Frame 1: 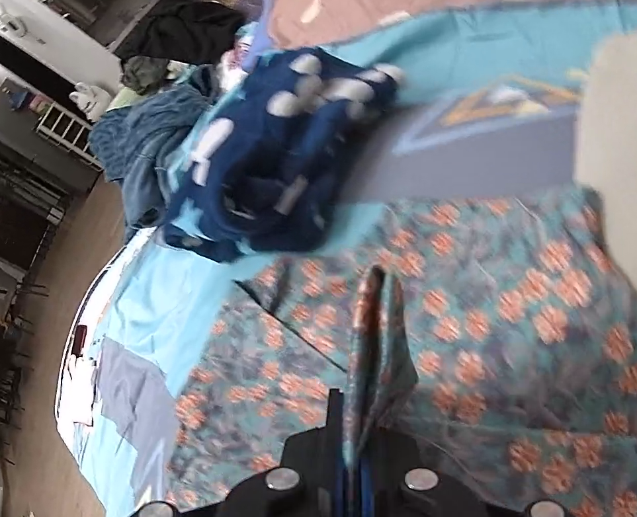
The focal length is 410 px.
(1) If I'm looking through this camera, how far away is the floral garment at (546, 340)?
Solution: 0.209 metres
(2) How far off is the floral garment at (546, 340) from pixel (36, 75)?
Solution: 4.539 metres
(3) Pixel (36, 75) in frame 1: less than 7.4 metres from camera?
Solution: yes
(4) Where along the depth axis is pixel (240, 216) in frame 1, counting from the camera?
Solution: 0.358 metres
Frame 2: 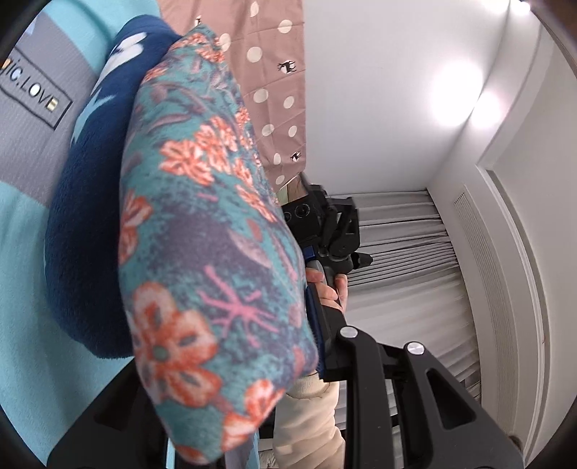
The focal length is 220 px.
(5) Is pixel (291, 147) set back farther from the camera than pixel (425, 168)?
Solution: no
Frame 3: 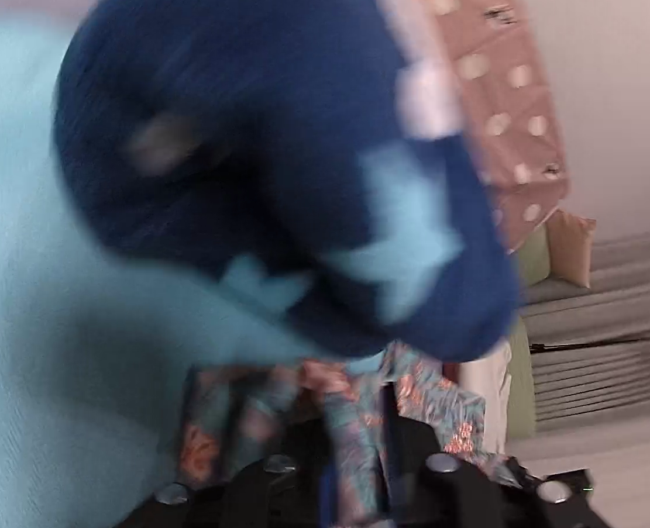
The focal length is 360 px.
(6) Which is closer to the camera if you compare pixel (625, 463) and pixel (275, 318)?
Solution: pixel (275, 318)
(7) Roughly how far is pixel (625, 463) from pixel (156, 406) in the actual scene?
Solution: 1.542 metres
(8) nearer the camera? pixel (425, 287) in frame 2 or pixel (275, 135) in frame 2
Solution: pixel (275, 135) in frame 2
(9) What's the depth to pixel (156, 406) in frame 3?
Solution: 0.109 metres
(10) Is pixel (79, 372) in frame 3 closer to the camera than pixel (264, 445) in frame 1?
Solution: yes
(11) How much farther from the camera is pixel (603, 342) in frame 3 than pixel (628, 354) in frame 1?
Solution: 0.990 metres
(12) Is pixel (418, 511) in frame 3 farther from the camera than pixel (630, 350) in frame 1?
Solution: no
